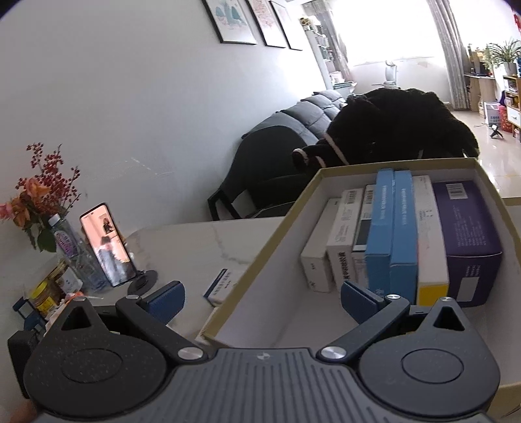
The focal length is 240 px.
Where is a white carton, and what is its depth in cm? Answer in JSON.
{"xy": [313, 257], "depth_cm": 27.6}
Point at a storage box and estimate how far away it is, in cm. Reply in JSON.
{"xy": [433, 275], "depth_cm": 15.2}
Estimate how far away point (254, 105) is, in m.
1.519
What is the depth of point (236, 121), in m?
1.348
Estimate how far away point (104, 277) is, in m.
0.538
